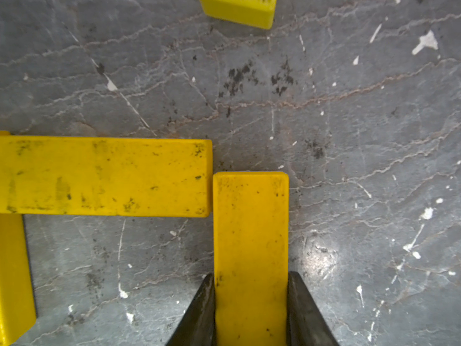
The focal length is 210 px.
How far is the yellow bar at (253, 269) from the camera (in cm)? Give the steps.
True span ≈ 2.9 cm
Endpoints: (214, 269), (287, 269)
Apparent span = 287 − 214 = 73 px
Depth = focal length × true span / apparent span = 210 × 2.9 / 73 = 8.3 cm
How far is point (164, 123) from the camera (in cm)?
9.4
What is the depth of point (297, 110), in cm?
9.3
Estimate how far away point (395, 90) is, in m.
0.092
